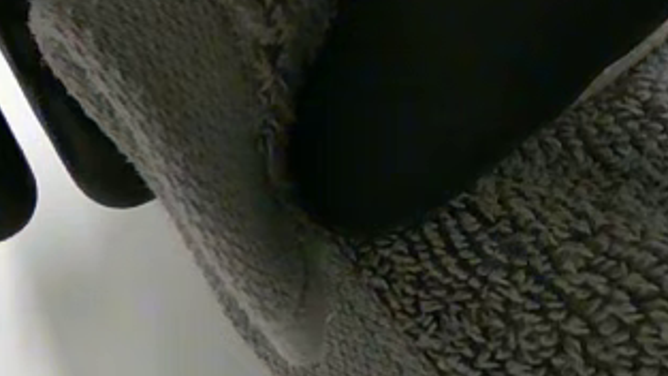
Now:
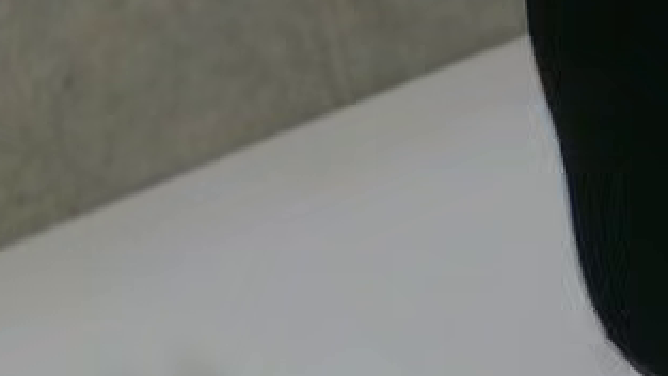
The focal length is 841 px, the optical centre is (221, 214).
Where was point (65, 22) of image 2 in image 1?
out of view
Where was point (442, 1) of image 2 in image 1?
out of view
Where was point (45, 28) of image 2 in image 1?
out of view
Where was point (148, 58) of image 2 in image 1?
out of view
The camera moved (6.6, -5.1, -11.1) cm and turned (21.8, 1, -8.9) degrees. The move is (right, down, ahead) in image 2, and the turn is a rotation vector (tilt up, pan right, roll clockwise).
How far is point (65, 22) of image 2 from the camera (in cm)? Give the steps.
In image 1: out of view, so can't triangulate
Depth: about 62.6 cm
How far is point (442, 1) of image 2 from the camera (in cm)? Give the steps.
In image 1: out of view, so can't triangulate
Depth: about 69.1 cm
